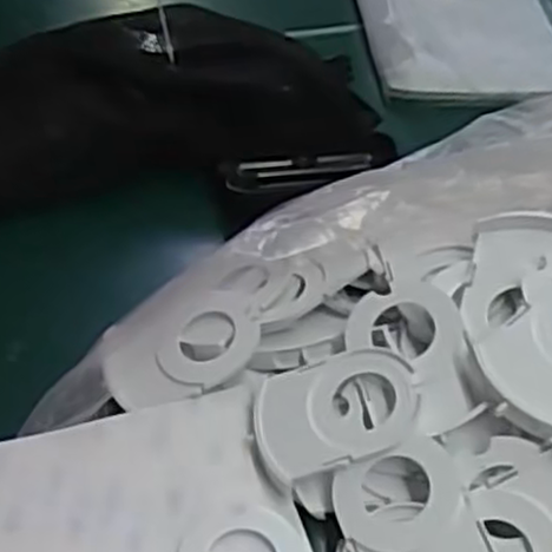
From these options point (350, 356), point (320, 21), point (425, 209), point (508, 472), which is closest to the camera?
point (508, 472)

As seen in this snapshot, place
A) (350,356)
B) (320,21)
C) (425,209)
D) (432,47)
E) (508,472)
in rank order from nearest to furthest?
(508,472)
(350,356)
(425,209)
(432,47)
(320,21)

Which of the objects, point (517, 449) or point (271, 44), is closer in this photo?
point (517, 449)

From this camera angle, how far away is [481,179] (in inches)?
18.88

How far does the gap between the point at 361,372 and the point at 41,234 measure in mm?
235

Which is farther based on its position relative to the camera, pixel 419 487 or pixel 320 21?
pixel 320 21

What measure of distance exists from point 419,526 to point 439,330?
0.312ft

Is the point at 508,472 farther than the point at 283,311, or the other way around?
the point at 283,311

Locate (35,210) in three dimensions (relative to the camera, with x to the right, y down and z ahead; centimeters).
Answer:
(-14.8, -4.1, 55.3)

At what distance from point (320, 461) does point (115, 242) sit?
219 millimetres

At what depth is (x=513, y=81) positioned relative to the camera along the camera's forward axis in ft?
2.210

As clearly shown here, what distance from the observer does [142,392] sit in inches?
17.29

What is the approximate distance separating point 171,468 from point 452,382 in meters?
0.135

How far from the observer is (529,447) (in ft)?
1.259

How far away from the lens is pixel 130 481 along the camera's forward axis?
1.347 ft

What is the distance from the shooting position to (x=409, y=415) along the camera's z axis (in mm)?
403

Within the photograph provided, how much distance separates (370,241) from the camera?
1.584ft

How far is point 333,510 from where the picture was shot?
403 millimetres

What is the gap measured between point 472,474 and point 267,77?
0.944 feet

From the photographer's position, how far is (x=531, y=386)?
391 mm

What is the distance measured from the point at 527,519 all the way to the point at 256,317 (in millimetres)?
162

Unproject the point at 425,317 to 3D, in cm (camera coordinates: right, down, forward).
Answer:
(7.1, 2.0, 43.8)

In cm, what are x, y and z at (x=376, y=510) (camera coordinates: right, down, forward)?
(4.4, 10.2, 39.4)
